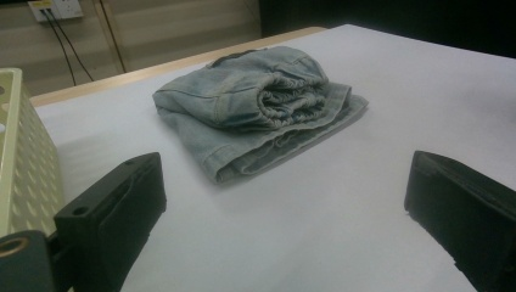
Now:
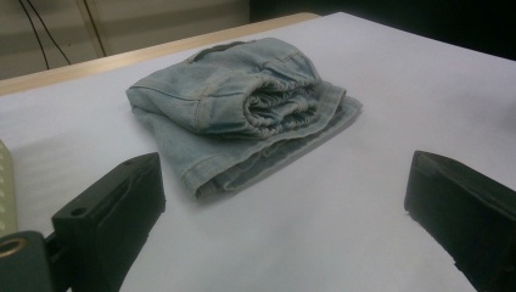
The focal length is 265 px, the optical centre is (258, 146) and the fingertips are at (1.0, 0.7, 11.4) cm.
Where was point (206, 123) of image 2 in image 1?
[224, 115]
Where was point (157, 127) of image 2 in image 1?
[181, 123]
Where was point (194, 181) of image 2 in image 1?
[214, 165]
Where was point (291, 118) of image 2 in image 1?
[301, 112]
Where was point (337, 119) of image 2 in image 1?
[344, 114]
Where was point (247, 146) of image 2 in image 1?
[261, 135]
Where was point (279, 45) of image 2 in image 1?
[288, 51]
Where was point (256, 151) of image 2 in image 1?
[269, 139]
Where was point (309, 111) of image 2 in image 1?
[317, 106]
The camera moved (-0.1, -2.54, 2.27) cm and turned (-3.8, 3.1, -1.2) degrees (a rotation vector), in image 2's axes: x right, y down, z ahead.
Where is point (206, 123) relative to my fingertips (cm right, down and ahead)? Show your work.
Match in image 1: (224, 115)
Lens distortion: small
Corrected for the turn = (224, 115) rotated by (3.8, -3.1, 1.2) degrees = (210, 96)
Disparity in y = 96 − 123 = -27 px
Pixels from centre = 96 − 146 = -50 px
Depth = (focal length × move down − pixels from centre × move ahead) ÷ disparity = (265 × (-2.54) − (-50) × 2.27) ÷ (-27) = (-673.1 − (-113.5)) ÷ (-27) = -559.6 ÷ (-27) = 20.7 cm
Right of the camera = (x − centre x) × depth ÷ focal length = (206 − 258) × 20.7 ÷ 265 = -4.1 cm
Down from the camera = (y − centre y) × depth ÷ focal length = (123 − 146) × 20.7 ÷ 265 = -1.8 cm
Offset = (right, down, depth) − fingertips = (-4.1, -1.8, 20.7) − (1.0, 0.7, 11.4) = (-5.1, -2.5, 9.3) cm
Is that point where the fingertips would close? no
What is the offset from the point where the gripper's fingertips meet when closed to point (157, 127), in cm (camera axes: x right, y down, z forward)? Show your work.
Match in image 1: (181, 123)
Lens distortion: small
Corrected for the turn = (181, 123) rotated by (3.8, -3.1, 1.2) degrees = (165, 103)
Disparity in y = 103 − 127 = -24 px
Pixels from centre = 103 − 146 = -43 px
Depth = (focal length × move down − pixels from centre × move ahead) ÷ disparity = (265 × (-2.54) − (-43) × 2.27) ÷ (-24) = (-673.1 − (-97.61)) ÷ (-24) = -575.49 ÷ (-24) = 24.0 cm
Right of the camera = (x − centre x) × depth ÷ focal length = (157 − 258) × 24.0 ÷ 265 = -9.1 cm
Down from the camera = (y − centre y) × depth ÷ focal length = (127 − 146) × 24.0 ÷ 265 = -1.7 cm
Offset = (right, down, depth) − fingertips = (-9.1, -1.7, 24.0) − (1.0, 0.7, 11.4) = (-10.1, -2.4, 12.6) cm
Is that point where the fingertips would close? no
